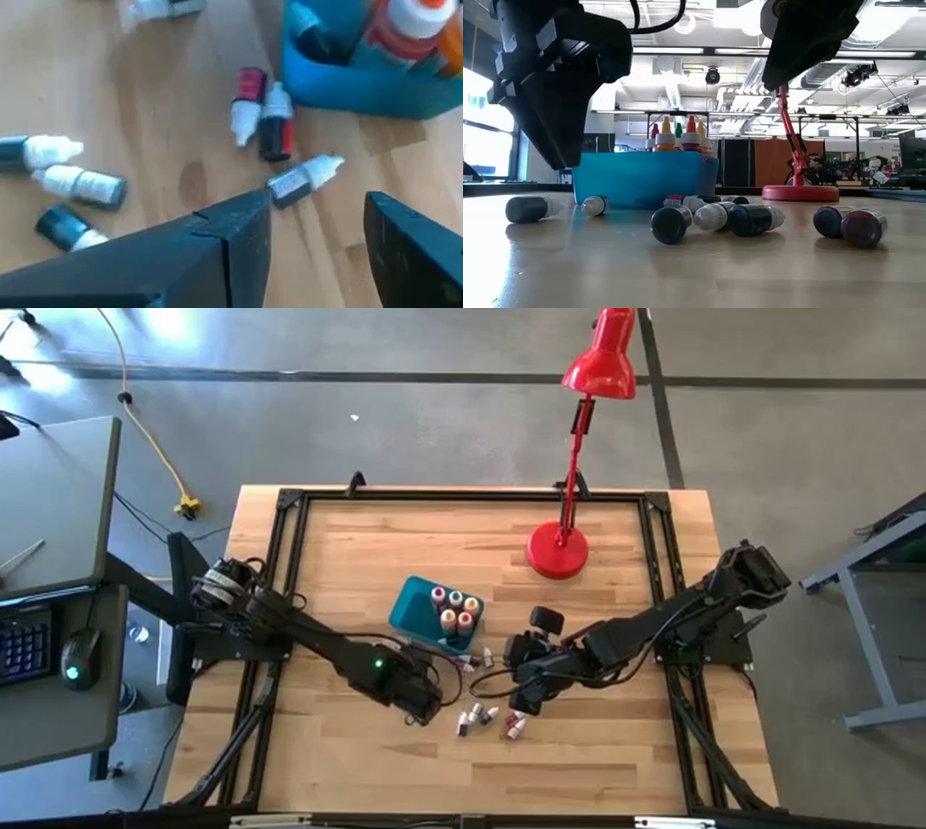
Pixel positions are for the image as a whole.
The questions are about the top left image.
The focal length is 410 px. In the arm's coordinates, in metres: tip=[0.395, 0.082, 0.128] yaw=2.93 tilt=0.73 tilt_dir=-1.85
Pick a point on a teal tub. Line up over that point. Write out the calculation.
Teal tub: at (379, 91)
Spot straight below the gripper: (289, 255)
Error right in the image ≈ 0.047 m
Error up in the image ≈ 0.084 m
Image right, in the arm's axes = (cos(yaw), sin(yaw)) = (cos(2.93), sin(2.93)) = (-0.978, 0.210)
Image up, in the arm's axes = (-sin(yaw), cos(yaw)) = (-0.210, -0.978)
Move = error right × image right + error up × image up = 0.047 × (-0.978, 0.210) + 0.084 × (-0.210, -0.978) = (-0.064, -0.072) m
New position = tip + move = (0.395, 0.082) + (-0.064, -0.072) = (0.331, 0.010) m
Length of the move = √((-0.064)² + (-0.072)²) = 0.096 m
Already lined up (within 0.02 m)? 0.096 ≥ 0.02, so no
